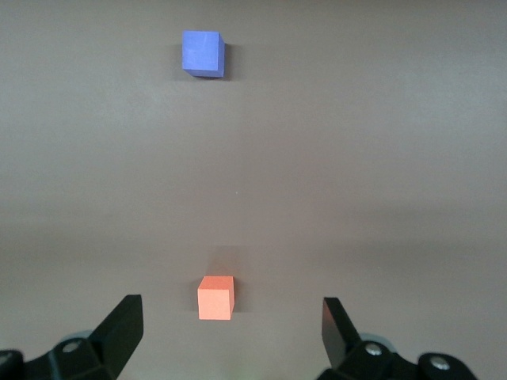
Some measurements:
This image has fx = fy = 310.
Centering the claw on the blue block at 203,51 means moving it 7.1 centimeters to the left and 24.6 centimeters up.
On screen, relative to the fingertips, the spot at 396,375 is lower.
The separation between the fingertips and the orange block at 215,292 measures 44.2 centimeters.
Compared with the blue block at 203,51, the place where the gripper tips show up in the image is lower.
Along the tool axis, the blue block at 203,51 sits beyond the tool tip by 36.3 centimeters.
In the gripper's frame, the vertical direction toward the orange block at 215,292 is down.
